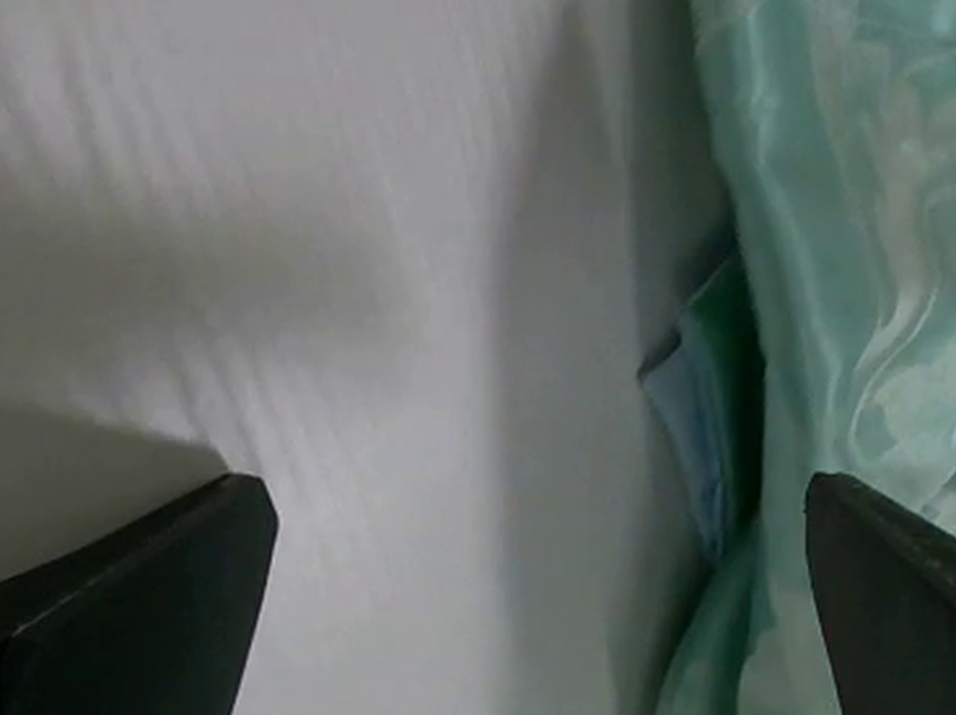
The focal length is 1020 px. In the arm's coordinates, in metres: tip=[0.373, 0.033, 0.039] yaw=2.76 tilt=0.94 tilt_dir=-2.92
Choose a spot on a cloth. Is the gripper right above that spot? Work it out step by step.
Cloth: at (876, 37)
Where the gripper would land: (394, 431)
Gap right in the picture ≈ 0.138 m
Gap up in the picture ≈ 0.053 m
Picture right, in the arm's axes = (cos(yaw), sin(yaw)) = (cos(2.76), sin(2.76)) = (-0.928, 0.372)
Picture up, in the arm's axes = (-sin(yaw), cos(yaw)) = (-0.372, -0.928)
Move = gap right · picture right + gap up · picture up = 0.138 · (-0.928, 0.372) + 0.053 · (-0.372, -0.928) = (-0.148, 0.002) m
New position = tip + move = (0.373, 0.033) + (-0.148, 0.002) = (0.225, 0.035) m
Distance to move = √((-0.148)² + 0.002²) = 0.148 m
Lined up (within 0.02 m)? 0.148 ≥ 0.02, so no
